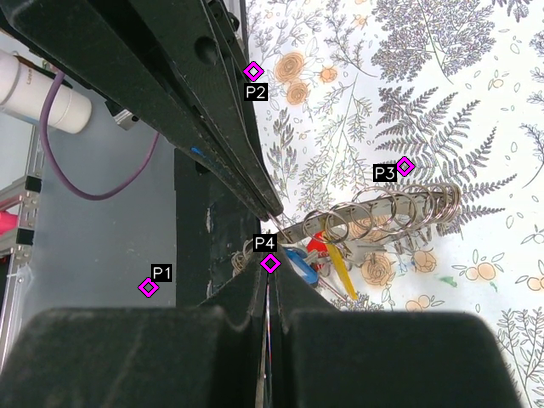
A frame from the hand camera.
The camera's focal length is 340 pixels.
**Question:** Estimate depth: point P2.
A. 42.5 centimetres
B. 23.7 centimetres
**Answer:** A

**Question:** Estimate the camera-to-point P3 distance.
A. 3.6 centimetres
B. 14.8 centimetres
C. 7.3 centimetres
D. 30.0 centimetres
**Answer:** D

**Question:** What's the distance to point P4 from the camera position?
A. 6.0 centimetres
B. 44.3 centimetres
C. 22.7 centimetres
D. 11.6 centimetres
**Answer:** D

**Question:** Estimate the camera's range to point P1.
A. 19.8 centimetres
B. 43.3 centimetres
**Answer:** B

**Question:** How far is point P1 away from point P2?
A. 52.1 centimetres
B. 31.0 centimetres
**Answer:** B

